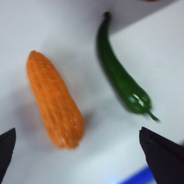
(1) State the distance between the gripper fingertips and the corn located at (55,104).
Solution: 8.0 cm
